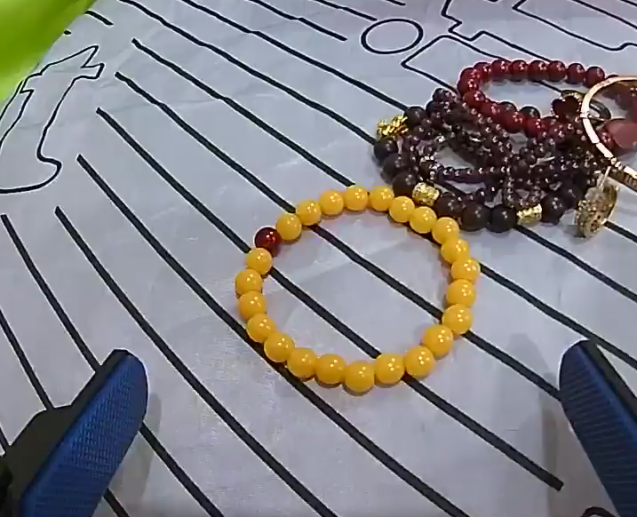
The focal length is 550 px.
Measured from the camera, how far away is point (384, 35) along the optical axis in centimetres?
21.1

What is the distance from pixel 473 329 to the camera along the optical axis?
0.441 feet

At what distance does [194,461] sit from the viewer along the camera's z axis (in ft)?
0.408

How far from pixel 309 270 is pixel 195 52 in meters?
0.126

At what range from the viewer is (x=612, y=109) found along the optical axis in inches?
6.72

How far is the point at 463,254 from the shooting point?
0.471 ft

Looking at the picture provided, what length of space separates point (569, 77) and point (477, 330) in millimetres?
111

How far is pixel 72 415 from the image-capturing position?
0.296 ft

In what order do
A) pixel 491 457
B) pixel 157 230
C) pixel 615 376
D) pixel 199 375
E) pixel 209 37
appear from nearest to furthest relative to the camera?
pixel 615 376 < pixel 491 457 < pixel 199 375 < pixel 157 230 < pixel 209 37

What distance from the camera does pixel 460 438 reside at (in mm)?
119

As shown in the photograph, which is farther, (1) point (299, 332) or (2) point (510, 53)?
(2) point (510, 53)

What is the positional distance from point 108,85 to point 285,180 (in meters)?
0.105

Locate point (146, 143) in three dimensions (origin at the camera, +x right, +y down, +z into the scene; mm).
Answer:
(-64, -41, 192)

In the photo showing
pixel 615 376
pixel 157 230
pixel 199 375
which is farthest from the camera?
pixel 157 230

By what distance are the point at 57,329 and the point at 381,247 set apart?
0.099 meters

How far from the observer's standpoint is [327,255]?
15.5cm

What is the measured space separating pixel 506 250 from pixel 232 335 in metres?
0.078

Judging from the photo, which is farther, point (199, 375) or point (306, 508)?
point (199, 375)

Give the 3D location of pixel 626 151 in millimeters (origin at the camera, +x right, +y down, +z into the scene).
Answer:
(100, -33, 155)

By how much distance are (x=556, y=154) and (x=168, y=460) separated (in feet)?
0.452

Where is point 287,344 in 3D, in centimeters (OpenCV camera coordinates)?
(-0.8, 2.1, 13.6)

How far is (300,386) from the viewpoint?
133 mm

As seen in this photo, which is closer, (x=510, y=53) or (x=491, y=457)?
(x=491, y=457)
